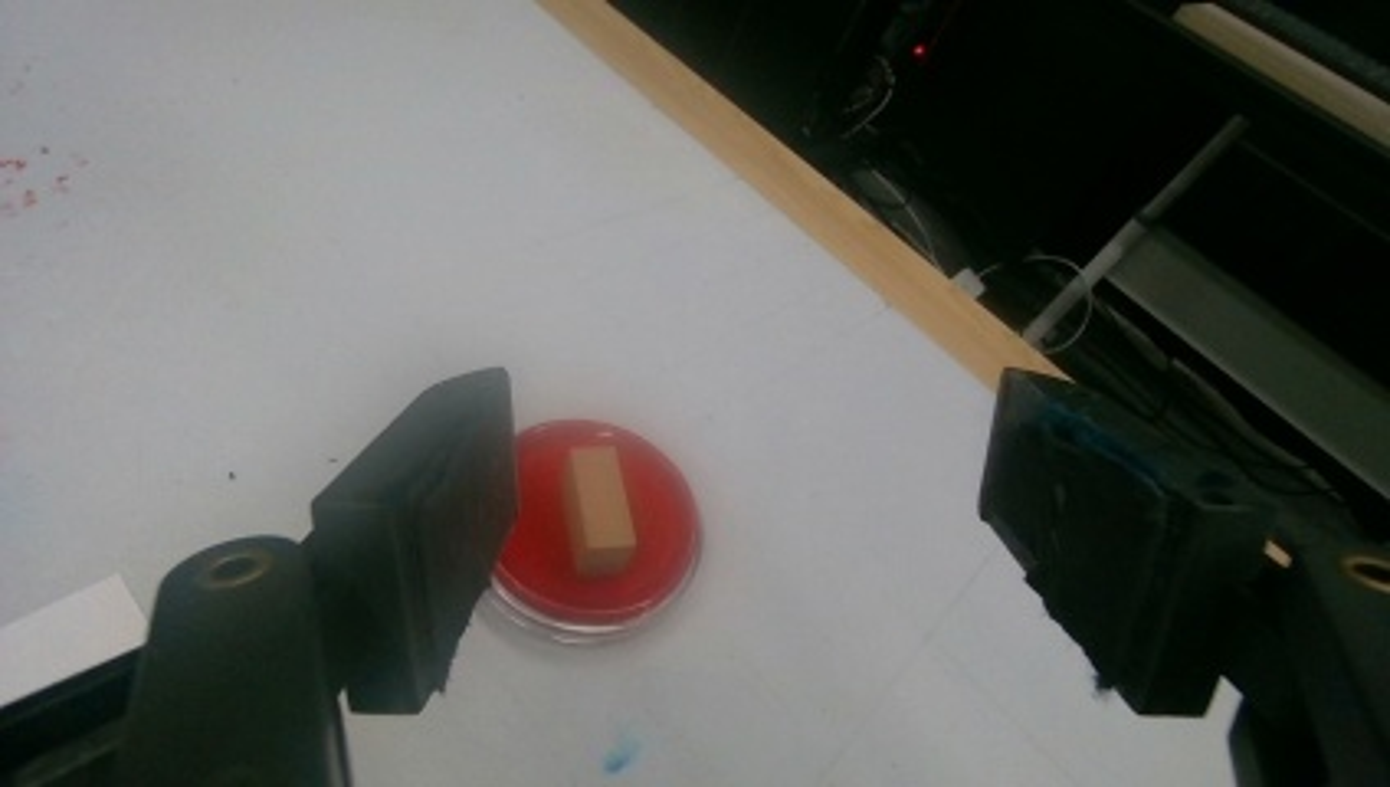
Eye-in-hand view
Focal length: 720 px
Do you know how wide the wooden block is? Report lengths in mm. About 16 mm.
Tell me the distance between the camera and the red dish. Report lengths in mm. About 240 mm.
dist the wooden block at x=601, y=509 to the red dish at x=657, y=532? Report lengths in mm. About 33 mm.
